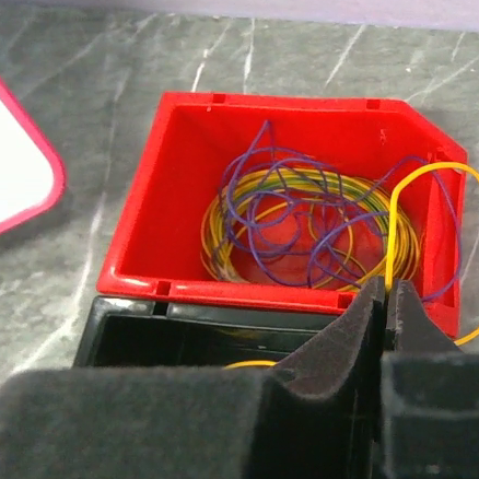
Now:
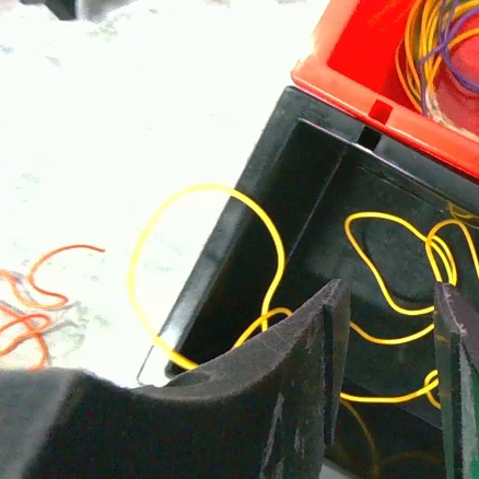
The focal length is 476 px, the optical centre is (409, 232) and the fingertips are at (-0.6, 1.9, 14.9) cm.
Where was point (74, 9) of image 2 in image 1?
out of view
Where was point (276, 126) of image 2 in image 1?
[92, 326]
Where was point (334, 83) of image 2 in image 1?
[127, 283]
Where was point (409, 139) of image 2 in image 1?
[189, 298]
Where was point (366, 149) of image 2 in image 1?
[161, 316]
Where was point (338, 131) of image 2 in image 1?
[138, 312]
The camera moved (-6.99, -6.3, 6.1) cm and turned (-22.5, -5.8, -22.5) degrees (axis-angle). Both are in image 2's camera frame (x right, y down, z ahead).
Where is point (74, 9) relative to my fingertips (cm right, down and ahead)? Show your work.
In image 1: out of view, so can't triangulate
Estimated depth ≈ 24.0 cm
Right of the camera ≈ -17.1 cm
Down from the camera ≈ -11.4 cm
Offset = (right, down, depth) - fingertips = (-17.1, -11.4, 24.0) - (-0.6, 1.9, 14.9) = (-16.5, -13.3, 9.1) cm
Between the fingers? no
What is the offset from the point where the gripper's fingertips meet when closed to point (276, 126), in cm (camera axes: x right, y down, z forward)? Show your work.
In image 1: (92, 326)
Lens distortion: small
Corrected for the turn = (92, 326) rotated by (22.5, 5.8, 22.5) degrees = (168, 22)
Shift in x = 168 - 276 = -108 px
Pixels from centre = 168 - 409 = -241 px
Depth = (focal length * move right - pixels from centre * move ahead) / shift = (476 * (-6.99) - (-241) * 6.1) / (-108) = (-3327.24 - (-1470.1)) / (-108) = -1857.14 / (-108) = 17.2 cm
Right of the camera = (x - centre x) * depth / focal length = (276 - 409) * 17.2 / 476 = -4.8 cm
Down from the camera = (y - centre y) * depth / focal length = (126 - 232) * 17.2 / 476 = -3.8 cm
Offset = (right, down, depth) - fingertips = (-4.8, -3.8, 17.2) - (-0.6, 1.9, 14.9) = (-4.2, -5.7, 2.3) cm
Between the fingers? no
